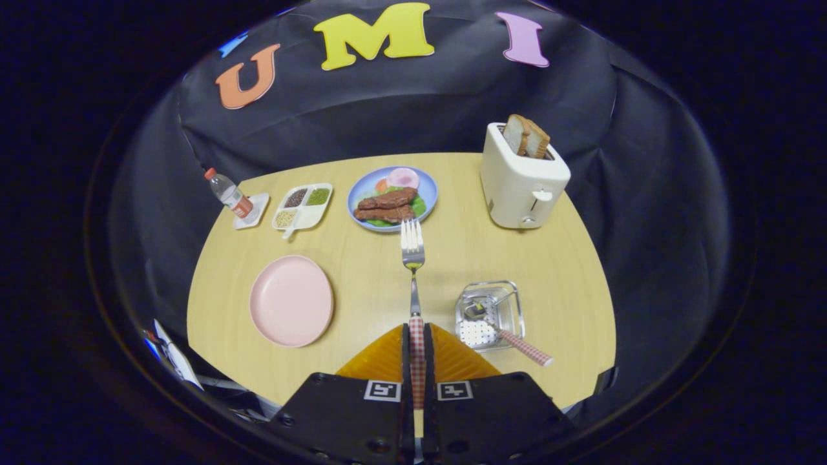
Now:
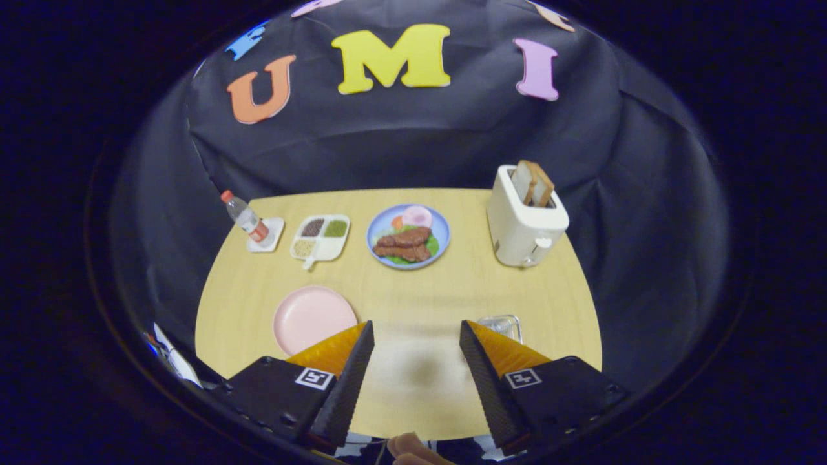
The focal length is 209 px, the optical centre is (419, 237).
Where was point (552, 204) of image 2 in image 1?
[549, 156]
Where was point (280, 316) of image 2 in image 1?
[257, 290]
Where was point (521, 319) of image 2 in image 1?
[520, 286]
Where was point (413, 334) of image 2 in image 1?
[394, 305]
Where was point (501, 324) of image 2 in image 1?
[496, 295]
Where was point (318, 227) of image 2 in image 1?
[300, 196]
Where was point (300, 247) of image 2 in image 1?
[282, 217]
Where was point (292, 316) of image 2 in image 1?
[269, 290]
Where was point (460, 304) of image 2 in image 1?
[449, 268]
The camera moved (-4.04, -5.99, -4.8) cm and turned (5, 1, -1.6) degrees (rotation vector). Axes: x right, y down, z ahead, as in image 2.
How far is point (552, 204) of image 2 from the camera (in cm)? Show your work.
Same point in image 1: (549, 156)
Lens distortion: too large to triangulate
Estimated depth: about 37.7 cm
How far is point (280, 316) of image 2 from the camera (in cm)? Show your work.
Same point in image 1: (257, 290)
Lens distortion: too large to triangulate
Estimated depth: about 36.6 cm
